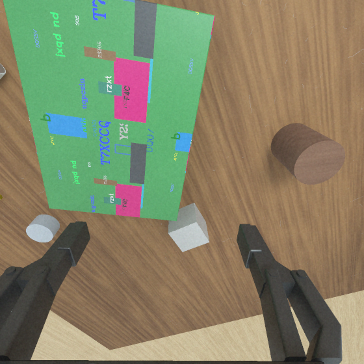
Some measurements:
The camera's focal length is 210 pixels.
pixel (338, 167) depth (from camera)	9 inches
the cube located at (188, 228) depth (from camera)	12 inches
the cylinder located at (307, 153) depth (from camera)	9 inches
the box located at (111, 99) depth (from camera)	8 inches
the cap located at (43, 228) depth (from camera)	13 inches
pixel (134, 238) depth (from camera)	15 inches
